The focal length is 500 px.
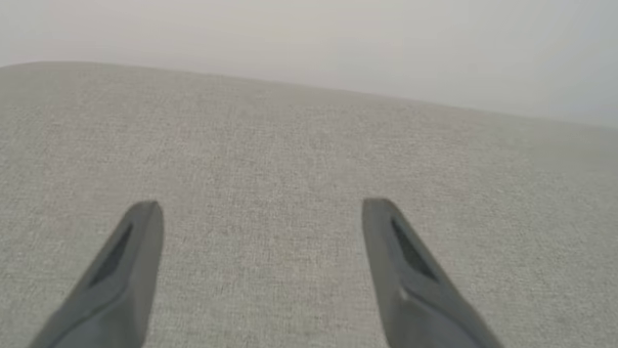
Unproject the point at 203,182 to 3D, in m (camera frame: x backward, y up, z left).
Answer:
(-0.324, -0.006, 0.069)

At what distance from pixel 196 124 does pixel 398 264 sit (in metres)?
0.313

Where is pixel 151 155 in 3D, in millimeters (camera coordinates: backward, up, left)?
(-340, 13, 109)

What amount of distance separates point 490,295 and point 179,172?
0.651 ft

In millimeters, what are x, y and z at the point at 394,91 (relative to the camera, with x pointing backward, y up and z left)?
(-675, 110, -112)

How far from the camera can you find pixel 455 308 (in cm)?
8.0

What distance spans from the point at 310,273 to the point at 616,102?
2.102 feet

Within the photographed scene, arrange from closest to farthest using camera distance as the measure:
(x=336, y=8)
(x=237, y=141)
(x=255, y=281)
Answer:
(x=255, y=281) → (x=237, y=141) → (x=336, y=8)

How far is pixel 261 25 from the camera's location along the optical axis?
603 millimetres

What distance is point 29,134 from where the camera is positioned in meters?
0.348

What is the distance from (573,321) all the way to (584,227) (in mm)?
77

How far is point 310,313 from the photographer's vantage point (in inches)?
10.14

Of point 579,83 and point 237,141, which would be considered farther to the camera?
point 579,83

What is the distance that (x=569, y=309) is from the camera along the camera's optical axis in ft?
0.916

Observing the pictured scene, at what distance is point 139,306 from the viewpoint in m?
0.084

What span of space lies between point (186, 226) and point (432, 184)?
16.5 centimetres

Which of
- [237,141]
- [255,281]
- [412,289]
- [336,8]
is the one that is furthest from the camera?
[336,8]

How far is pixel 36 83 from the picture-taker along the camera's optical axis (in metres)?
0.412

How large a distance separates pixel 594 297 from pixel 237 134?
0.800 ft

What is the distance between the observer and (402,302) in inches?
3.29

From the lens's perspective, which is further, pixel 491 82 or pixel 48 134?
pixel 491 82

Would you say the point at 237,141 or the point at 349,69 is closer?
the point at 237,141

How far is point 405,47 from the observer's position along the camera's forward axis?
2.101ft
